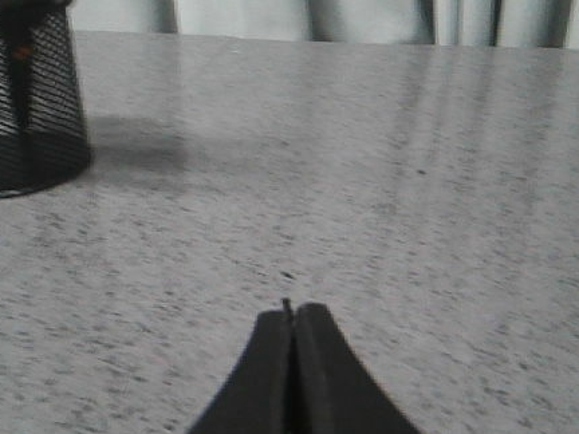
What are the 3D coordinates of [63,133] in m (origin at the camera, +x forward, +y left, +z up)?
(0.361, 0.124, 0.046)

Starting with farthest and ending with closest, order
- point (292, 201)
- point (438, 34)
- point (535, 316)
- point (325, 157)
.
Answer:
point (438, 34), point (325, 157), point (292, 201), point (535, 316)

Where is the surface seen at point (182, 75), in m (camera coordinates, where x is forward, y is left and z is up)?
(0.515, 0.084, 0.112)

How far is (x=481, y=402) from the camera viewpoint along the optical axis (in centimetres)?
22.4

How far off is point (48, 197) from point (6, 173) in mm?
25

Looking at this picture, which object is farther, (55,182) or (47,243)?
(55,182)

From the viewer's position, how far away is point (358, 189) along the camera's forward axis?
1.158ft

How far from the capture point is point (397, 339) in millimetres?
251

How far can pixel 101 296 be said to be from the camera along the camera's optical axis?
0.910 feet

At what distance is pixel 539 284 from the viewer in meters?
0.278

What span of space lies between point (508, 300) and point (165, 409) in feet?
0.464

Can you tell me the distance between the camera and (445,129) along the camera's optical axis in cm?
41.8

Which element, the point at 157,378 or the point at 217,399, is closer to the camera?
the point at 217,399

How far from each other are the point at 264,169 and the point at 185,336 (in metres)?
0.143

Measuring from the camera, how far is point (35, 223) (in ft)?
1.080

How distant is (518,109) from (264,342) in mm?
391

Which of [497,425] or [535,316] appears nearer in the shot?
[497,425]

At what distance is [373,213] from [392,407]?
0.252 metres

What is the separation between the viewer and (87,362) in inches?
9.63

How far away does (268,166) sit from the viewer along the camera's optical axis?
379 millimetres

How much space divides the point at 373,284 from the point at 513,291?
0.190 feet

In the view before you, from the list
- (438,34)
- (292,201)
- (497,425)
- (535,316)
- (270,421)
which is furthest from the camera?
(438,34)

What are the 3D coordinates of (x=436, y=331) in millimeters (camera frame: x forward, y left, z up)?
(254, -56, -44)
